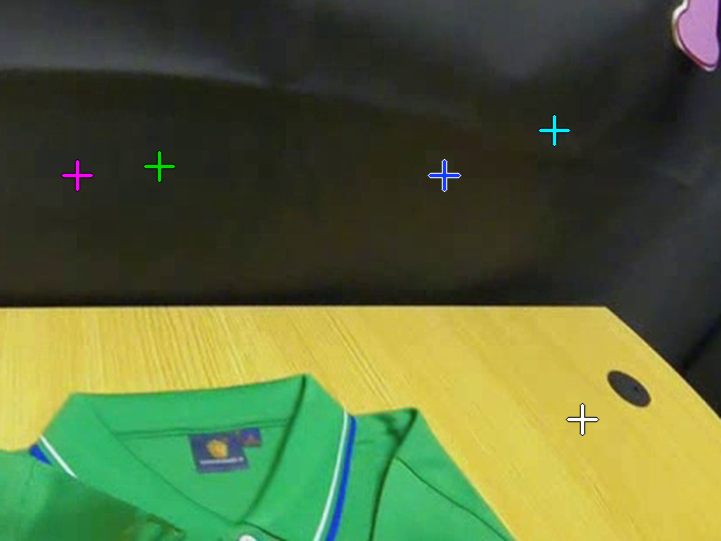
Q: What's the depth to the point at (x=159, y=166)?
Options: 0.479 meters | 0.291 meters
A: 0.291 meters
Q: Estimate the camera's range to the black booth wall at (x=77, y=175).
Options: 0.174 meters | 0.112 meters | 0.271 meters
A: 0.271 meters
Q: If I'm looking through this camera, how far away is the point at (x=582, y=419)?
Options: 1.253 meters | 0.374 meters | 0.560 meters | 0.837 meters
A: 0.374 meters
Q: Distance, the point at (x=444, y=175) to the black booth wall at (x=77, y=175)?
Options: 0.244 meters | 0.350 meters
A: 0.244 meters
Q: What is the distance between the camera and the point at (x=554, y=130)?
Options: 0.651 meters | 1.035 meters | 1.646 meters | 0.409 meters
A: 0.409 meters
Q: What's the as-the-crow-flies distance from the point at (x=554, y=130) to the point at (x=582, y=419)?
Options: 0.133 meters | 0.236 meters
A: 0.236 meters
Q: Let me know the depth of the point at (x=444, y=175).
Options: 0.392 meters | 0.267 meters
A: 0.392 meters
